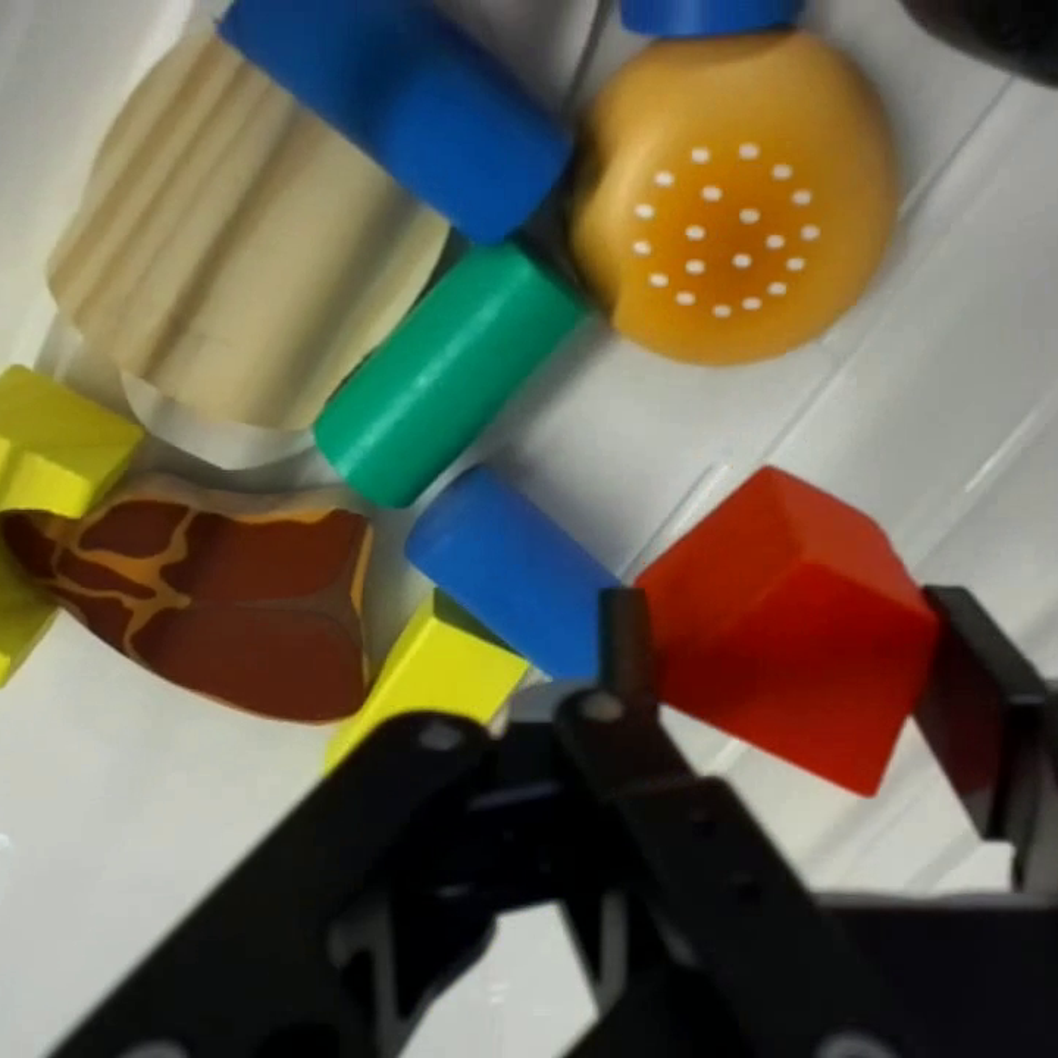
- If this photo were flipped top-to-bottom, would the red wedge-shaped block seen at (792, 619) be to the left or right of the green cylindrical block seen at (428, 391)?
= right
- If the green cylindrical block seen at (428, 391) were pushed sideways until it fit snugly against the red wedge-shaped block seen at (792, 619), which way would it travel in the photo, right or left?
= right
